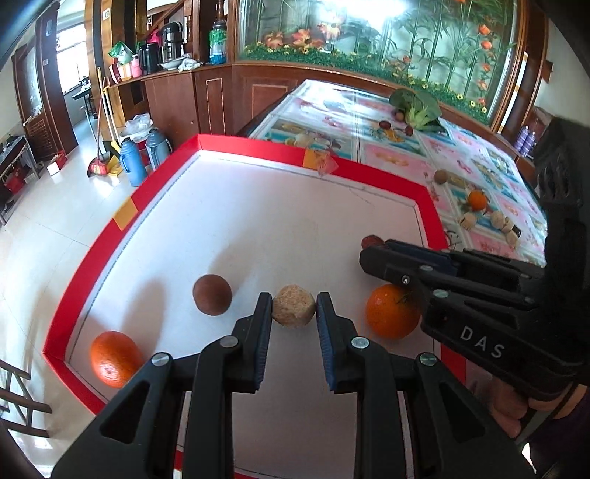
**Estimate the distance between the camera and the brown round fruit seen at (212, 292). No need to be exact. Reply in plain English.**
The depth is 0.12 m.

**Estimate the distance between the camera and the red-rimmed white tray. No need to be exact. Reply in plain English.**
The depth is 0.19 m.

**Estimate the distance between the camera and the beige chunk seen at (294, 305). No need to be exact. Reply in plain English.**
The depth is 0.12 m.

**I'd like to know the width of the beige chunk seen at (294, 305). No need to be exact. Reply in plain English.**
The beige chunk seen at (294, 305): about 0.02 m.

